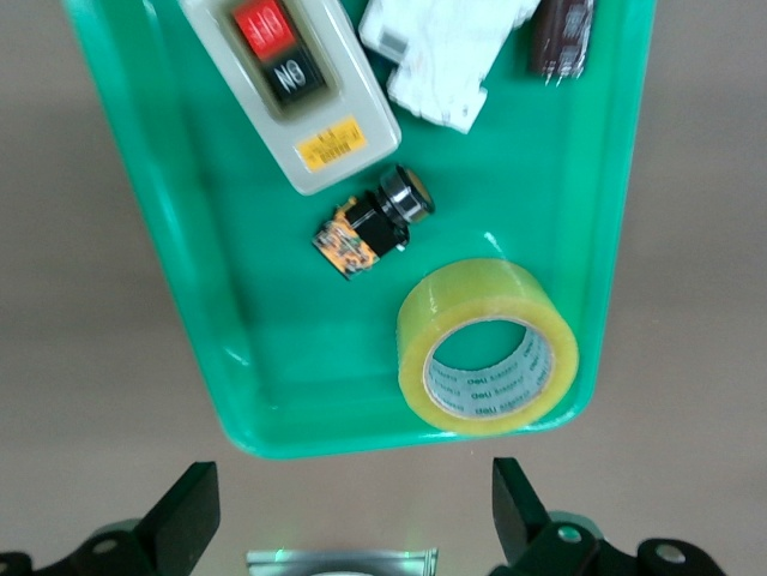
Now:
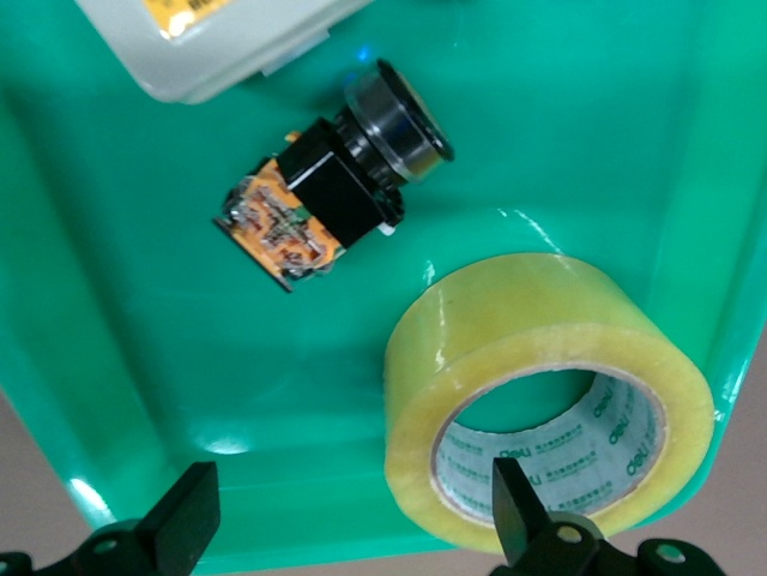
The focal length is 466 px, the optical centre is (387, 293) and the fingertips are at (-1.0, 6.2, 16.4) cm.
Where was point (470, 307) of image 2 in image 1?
[445, 288]
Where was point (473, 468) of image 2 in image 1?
[450, 387]
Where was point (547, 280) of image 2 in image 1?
[487, 273]
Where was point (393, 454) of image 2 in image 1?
[402, 370]
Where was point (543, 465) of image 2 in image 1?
[493, 386]
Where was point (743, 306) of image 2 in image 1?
[595, 287]
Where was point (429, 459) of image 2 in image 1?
[423, 371]
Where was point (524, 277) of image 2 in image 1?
[475, 272]
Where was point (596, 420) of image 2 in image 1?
[524, 358]
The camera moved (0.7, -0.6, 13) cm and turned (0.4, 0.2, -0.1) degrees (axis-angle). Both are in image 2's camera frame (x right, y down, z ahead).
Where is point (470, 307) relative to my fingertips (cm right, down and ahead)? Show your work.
In image 1: (445, 288)
Lens distortion: small
With the camera's turn undone = (445, 288) rotated by (-0.4, -0.2, 0.1) degrees = (443, 291)
Parallax in x = 443 - 470 = -27 px
Pixels from centre = 443 - 387 = 56 px
Depth = (focal length · move right - pixels from centre · move ahead) / parallax = (466 · 0.7 - 56 · 13) / (-27) = (326.2 - 728) / (-27) = -401.8 / (-27) = 14.9 cm
Right of the camera = (x - centre x) · depth / focal length = (470 - 387) · 14.9 / 466 = 2.7 cm
Down from the camera = (y - centre y) · depth / focal length = (307 - 293) · 14.9 / 466 = 0.4 cm
From the fingertips = (right, down, depth) - fingertips = (2.7, 0.4, 14.9) - (-1.0, 6.2, 16.4) = (3.7, -5.8, -1.5) cm
If I closed now, would that point be between the fingertips? no
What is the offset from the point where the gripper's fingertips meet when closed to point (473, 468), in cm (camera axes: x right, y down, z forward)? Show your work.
In image 1: (450, 387)
Lens distortion: small
With the camera's turn undone = (450, 387) rotated by (-0.4, -0.2, 0.1) degrees = (448, 390)
Parallax in y = 390 - 468 = -78 px
Pixels from centre = 390 - 293 = 97 px
Depth = (focal length · move down - pixels from centre · move ahead) / parallax = (466 · (-0.6) - 97 · 13) / (-78) = (-279.6 - 1261) / (-78) = -1540.6 / (-78) = 19.8 cm
Right of the camera = (x - centre x) · depth / focal length = (473 - 387) · 19.8 / 466 = 3.7 cm
Down from the camera = (y - centre y) · depth / focal length = (468 - 293) · 19.8 / 466 = 7.4 cm
From the fingertips = (right, down, depth) - fingertips = (3.7, 7.4, 19.8) - (-1.0, 6.2, 16.4) = (4.7, 1.2, 3.4) cm
If I closed now, would that point be between the fingertips? no
